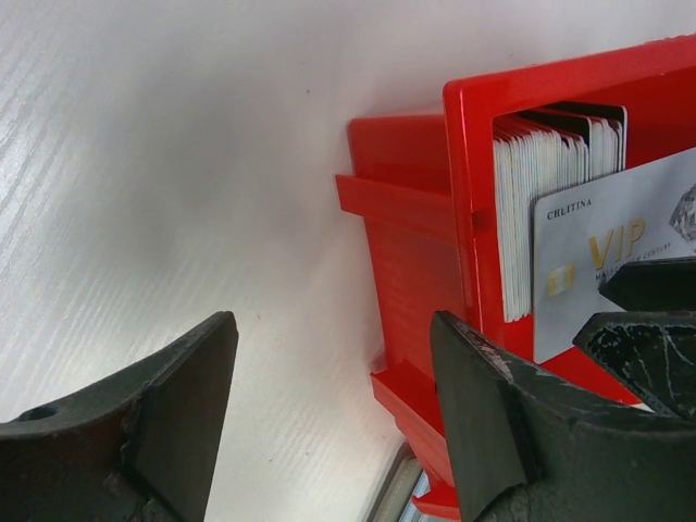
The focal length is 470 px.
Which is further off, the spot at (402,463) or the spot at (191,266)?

spot at (402,463)

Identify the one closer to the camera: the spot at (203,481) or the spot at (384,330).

spot at (203,481)

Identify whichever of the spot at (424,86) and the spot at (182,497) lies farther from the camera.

spot at (424,86)

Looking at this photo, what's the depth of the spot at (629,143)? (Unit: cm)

15.9

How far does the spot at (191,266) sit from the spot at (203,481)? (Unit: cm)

7.9

